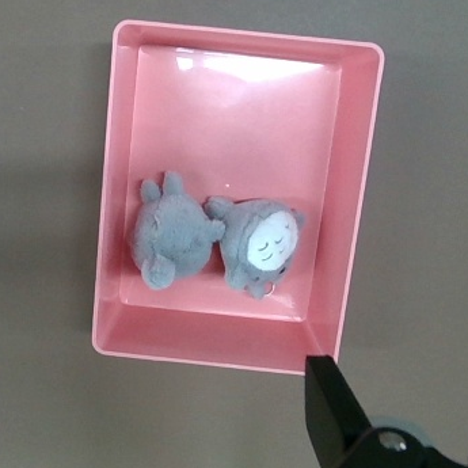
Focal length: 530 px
> Which edge of the image, right or left, should be trimmed inward to remove the pale grey plush toy at (261, 234) while keeping the grey-blue plush toy at (174, 234)?
right
> If the grey-blue plush toy at (174, 234) and the pale grey plush toy at (261, 234) swapped places, would the grey-blue plush toy at (174, 234) end up farther left in the picture?
no
